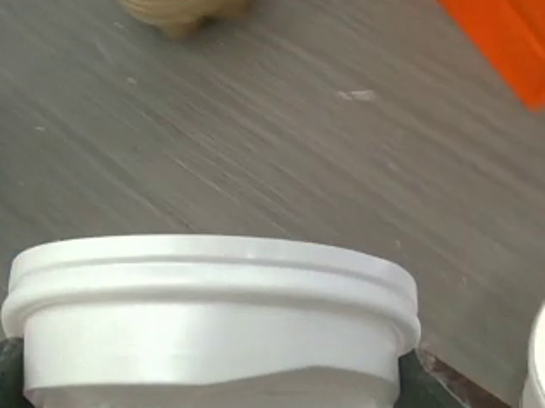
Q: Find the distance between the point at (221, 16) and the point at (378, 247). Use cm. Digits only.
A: 21.5
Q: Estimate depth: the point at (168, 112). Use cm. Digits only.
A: 52.1
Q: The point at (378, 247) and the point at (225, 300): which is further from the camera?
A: point at (378, 247)
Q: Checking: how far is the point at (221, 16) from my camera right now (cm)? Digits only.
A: 55.3
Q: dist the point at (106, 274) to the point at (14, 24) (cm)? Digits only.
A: 52.2
